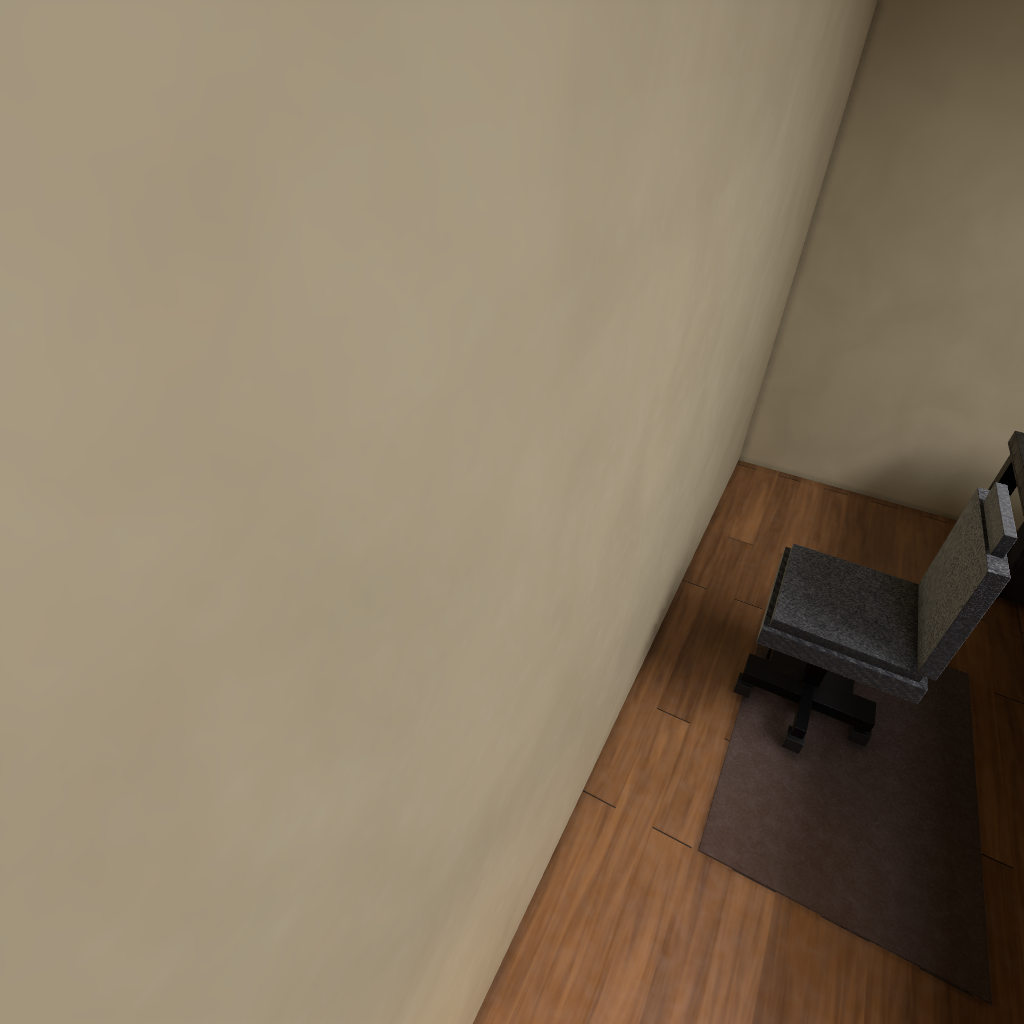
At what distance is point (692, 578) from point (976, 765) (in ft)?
4.090

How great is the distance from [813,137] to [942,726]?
2.185 meters

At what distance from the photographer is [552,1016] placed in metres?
1.581

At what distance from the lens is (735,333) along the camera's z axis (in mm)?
1839

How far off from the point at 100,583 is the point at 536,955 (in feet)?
6.174

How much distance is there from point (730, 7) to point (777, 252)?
150.7 cm

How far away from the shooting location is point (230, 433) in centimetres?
30.6

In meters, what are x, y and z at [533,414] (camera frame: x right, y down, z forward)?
(0.023, -0.105, 0.646)

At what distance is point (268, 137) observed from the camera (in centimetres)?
27.3

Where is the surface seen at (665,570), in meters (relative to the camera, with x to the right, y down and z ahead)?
(0.556, 0.212, 2.178)

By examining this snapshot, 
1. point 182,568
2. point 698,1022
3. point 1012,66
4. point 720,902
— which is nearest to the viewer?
point 182,568

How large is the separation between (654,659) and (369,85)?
2.457 metres

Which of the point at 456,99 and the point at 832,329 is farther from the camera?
the point at 832,329

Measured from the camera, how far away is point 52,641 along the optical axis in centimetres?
25.9

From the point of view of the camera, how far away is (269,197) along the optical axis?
0.283 metres

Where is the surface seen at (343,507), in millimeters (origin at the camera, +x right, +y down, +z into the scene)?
(-114, -3, 407)

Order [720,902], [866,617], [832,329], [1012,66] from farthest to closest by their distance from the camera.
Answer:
1. [832,329]
2. [1012,66]
3. [866,617]
4. [720,902]

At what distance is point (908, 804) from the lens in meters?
2.049

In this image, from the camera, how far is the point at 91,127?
213mm

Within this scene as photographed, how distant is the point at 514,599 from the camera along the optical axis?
2.574ft

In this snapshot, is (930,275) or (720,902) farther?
(930,275)

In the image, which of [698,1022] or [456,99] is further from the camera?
[698,1022]

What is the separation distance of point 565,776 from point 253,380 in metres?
1.564
